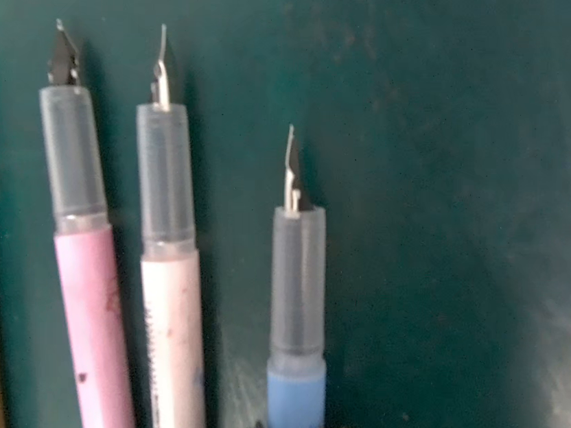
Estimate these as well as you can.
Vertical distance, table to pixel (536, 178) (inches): 0
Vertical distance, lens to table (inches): 4
